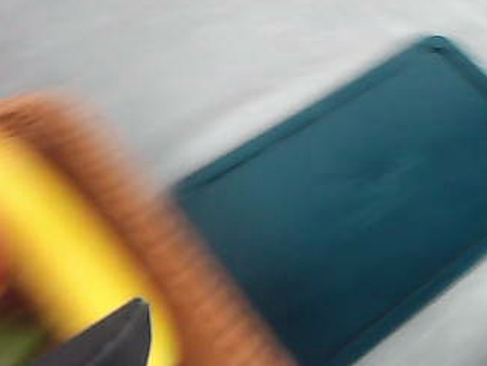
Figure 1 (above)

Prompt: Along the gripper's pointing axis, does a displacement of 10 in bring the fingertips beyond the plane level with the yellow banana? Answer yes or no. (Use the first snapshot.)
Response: yes

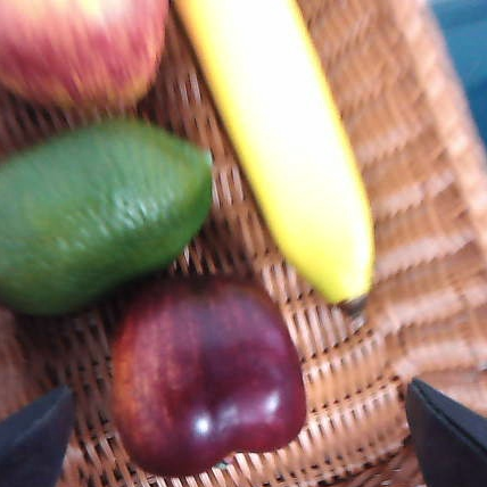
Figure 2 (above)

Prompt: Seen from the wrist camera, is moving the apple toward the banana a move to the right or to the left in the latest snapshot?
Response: right

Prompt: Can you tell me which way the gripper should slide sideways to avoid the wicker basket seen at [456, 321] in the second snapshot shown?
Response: left

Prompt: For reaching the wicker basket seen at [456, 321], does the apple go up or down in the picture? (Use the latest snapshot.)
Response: down

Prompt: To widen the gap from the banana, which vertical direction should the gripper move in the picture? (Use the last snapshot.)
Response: down

